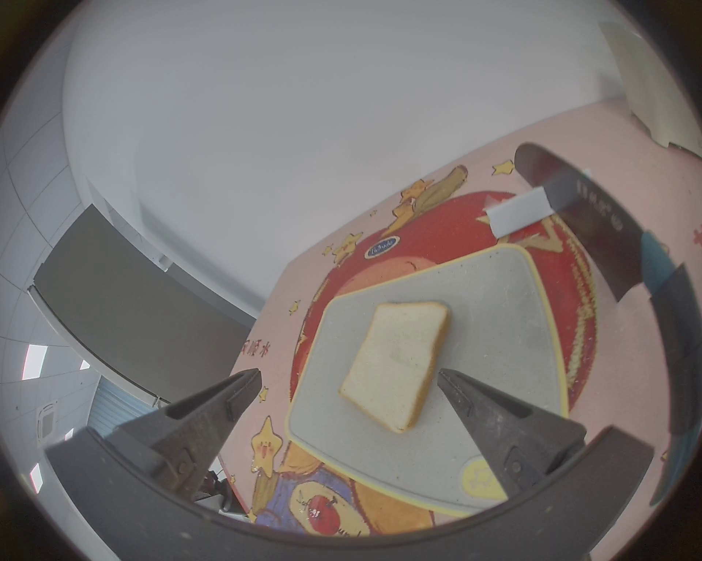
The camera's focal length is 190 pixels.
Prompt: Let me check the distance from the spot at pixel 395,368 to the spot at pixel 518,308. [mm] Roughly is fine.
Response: 101

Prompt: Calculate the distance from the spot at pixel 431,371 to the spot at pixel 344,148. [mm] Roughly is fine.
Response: 393

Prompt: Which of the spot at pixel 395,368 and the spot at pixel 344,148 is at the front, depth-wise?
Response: spot at pixel 395,368

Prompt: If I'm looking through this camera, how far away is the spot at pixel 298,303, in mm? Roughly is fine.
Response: 383

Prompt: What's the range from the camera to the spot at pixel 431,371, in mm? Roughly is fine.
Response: 120

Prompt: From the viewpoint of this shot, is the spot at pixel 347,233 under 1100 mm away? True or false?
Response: true

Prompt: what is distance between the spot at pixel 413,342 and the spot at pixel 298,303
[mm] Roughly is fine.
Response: 288

